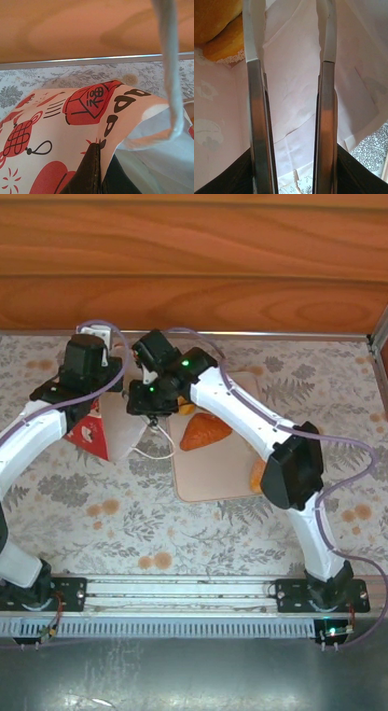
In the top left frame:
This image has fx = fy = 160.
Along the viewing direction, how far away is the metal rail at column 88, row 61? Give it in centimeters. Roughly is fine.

approx. 45 cm

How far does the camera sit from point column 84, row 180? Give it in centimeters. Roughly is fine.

approx. 6 cm

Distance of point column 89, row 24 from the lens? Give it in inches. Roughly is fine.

approx. 15 in

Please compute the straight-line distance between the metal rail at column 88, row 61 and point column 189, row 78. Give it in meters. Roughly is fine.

approx. 0.28 m

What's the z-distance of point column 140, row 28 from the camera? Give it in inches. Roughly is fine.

approx. 16 in

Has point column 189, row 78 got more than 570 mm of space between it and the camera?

no

